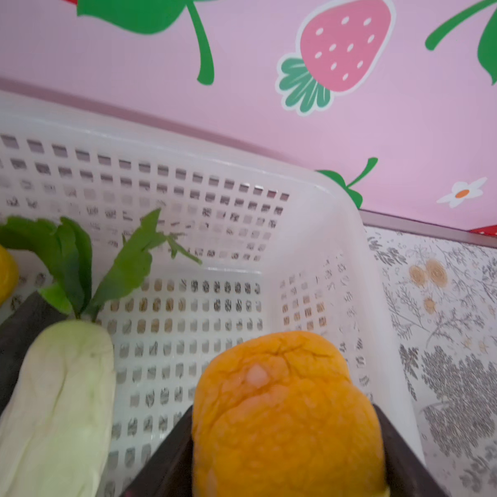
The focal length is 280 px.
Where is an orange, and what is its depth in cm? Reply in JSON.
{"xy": [287, 435], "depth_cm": 6.6}
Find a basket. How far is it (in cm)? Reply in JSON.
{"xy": [0, 154], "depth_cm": 14.5}
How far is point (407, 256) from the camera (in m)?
0.379
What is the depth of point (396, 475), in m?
0.068
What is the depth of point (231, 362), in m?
0.082
